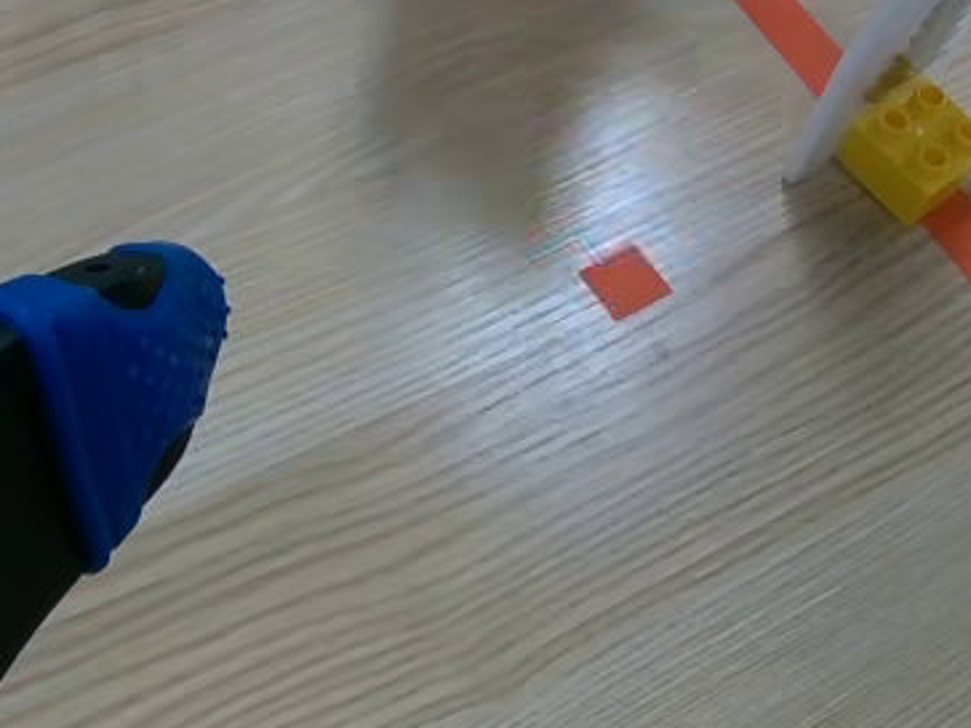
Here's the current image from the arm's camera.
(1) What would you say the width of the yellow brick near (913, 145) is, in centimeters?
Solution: roughly 3.5 centimeters
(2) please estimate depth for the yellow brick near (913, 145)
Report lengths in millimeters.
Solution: roughly 306 millimeters
